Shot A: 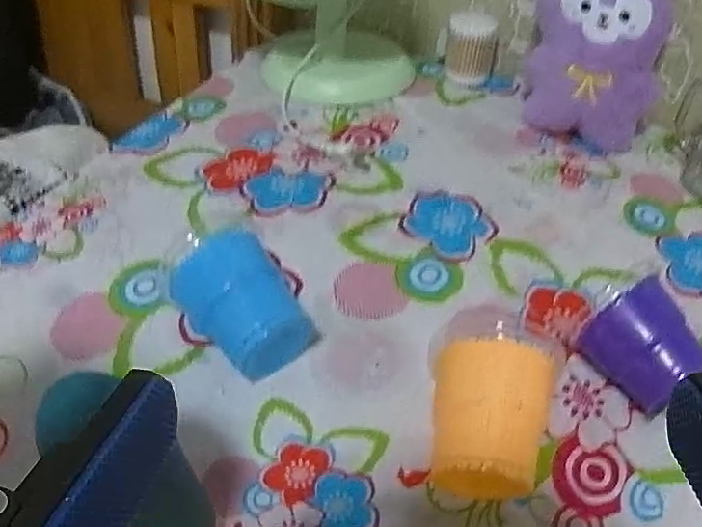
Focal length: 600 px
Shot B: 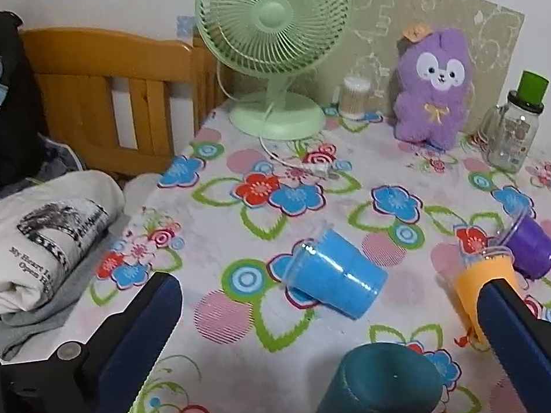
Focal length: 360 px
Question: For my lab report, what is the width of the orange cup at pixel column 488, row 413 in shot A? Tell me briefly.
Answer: Close to 6.0 centimeters.

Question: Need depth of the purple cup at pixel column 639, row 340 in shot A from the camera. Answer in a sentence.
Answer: I'd estimate 33.0 centimeters.

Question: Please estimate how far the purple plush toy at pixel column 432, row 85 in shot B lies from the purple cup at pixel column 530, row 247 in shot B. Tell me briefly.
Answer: Approximately 33.5 centimeters.

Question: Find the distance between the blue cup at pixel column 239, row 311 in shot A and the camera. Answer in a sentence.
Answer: The camera is 31.8 centimeters from the blue cup at pixel column 239, row 311 in shot A.

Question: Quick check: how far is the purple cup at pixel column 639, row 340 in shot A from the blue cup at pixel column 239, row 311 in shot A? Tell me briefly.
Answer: Close to 23.2 centimeters.

